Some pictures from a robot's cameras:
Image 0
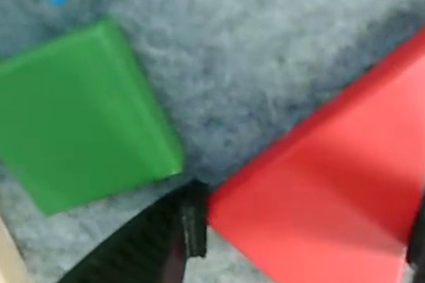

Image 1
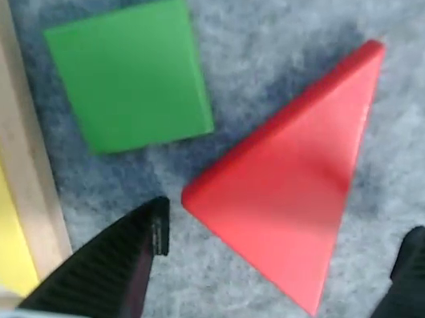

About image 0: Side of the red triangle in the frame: right.
